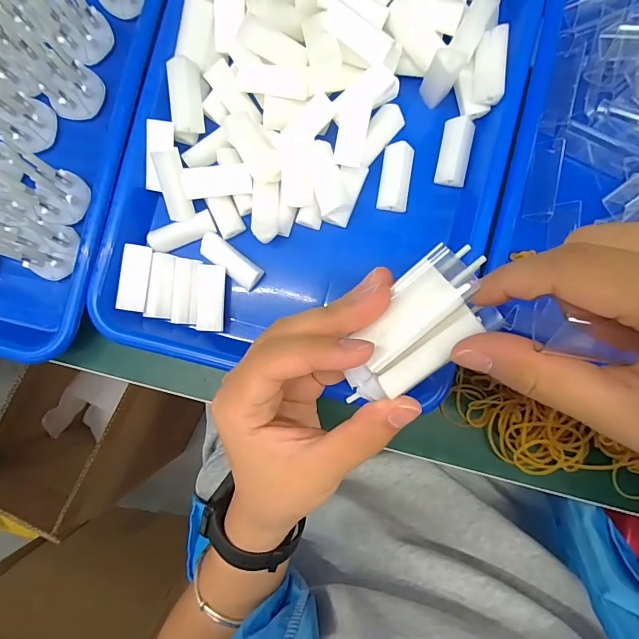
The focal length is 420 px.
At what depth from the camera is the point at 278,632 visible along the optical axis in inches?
9.09

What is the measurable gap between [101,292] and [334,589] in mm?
253

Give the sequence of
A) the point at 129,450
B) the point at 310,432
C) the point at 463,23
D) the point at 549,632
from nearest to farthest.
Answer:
the point at 310,432, the point at 549,632, the point at 463,23, the point at 129,450

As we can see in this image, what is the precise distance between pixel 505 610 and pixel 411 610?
0.187 feet

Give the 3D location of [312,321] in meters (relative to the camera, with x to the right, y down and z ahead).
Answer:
(-0.003, 0.001, 0.168)

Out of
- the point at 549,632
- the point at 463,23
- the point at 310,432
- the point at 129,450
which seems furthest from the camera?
the point at 129,450

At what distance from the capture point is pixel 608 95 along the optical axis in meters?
0.29

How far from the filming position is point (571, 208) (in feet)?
0.95

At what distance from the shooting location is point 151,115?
0.938 ft

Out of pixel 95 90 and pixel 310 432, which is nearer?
pixel 310 432

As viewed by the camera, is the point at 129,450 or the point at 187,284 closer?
the point at 187,284

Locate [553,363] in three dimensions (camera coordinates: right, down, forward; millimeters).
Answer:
(78, 15, 140)

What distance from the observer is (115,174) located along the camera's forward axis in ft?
0.93

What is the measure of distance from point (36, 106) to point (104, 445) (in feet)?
1.47

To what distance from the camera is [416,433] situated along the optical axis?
31.1cm

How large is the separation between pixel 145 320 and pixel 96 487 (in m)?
0.45

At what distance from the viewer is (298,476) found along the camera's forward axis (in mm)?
196

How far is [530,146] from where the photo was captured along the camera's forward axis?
281 millimetres

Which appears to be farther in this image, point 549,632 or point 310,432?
point 549,632

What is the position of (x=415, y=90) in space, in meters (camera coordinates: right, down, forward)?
(0.069, -0.165, 0.304)

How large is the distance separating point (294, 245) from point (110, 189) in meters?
0.13

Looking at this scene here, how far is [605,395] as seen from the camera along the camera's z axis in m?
0.13
